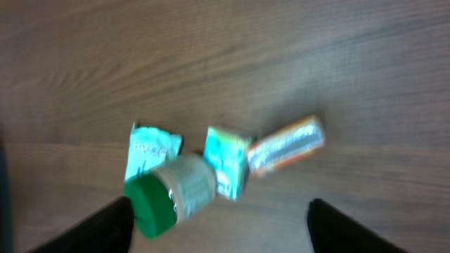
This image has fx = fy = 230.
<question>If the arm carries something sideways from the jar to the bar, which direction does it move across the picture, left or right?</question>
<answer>right</answer>
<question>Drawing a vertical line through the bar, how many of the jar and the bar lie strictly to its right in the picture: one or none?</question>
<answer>none</answer>
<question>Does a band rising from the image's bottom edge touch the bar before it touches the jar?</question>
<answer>no</answer>
